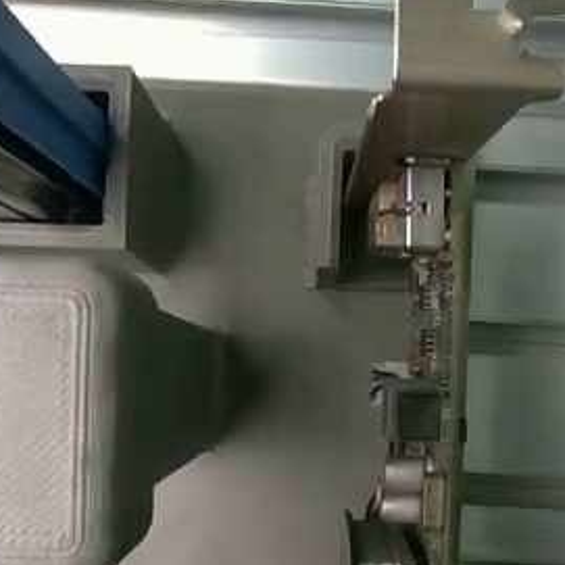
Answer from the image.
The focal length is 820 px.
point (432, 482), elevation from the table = 7.4 centimetres
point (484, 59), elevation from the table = 12.2 centimetres
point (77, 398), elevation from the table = 14.2 centimetres
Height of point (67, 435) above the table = 14.2 centimetres
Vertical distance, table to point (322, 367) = 0.0 centimetres
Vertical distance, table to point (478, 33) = 12.3 centimetres
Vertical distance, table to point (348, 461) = 0.0 centimetres
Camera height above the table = 21.1 centimetres
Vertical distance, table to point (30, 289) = 14.2 centimetres
